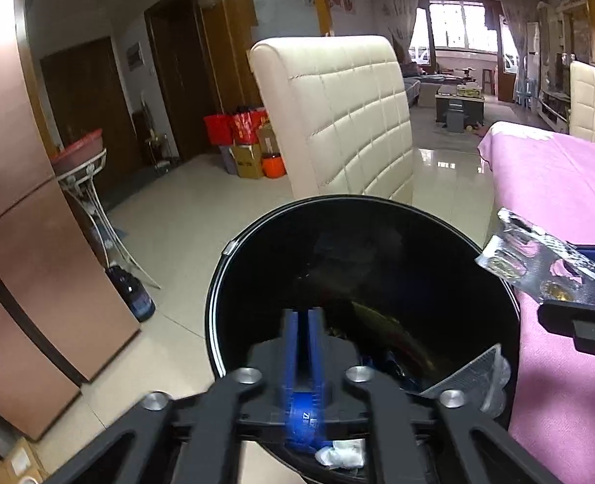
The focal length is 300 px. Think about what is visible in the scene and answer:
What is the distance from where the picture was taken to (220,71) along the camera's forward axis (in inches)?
87.91

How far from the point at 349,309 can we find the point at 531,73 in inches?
216.56

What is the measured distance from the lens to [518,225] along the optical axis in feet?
0.38

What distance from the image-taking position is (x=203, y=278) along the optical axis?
1487mm

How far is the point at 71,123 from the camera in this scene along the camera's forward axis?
2535 mm

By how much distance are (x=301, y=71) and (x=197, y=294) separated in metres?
1.28

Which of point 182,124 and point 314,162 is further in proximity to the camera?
point 182,124

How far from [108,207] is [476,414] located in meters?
3.29

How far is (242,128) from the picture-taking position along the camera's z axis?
2.21 metres

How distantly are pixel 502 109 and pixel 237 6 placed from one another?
3.87 m

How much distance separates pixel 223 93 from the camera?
7.726ft

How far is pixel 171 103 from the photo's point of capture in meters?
2.88

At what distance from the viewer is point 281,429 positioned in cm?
6.5

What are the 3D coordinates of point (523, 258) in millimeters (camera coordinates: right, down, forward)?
(104, 8, 109)

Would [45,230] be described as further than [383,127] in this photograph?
Yes

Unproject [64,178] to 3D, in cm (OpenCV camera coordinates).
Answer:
(-101.6, -27.3, 99.7)

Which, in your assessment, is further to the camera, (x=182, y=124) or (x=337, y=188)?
(x=182, y=124)

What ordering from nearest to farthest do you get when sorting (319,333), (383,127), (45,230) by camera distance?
(319,333) → (383,127) → (45,230)

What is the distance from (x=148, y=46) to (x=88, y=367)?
3201 mm

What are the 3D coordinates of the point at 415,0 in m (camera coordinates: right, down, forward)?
(2.035, -4.213, 3.685)

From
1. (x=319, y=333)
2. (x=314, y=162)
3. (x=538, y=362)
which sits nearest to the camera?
(x=319, y=333)

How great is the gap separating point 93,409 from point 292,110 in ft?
4.26

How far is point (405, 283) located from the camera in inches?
9.67
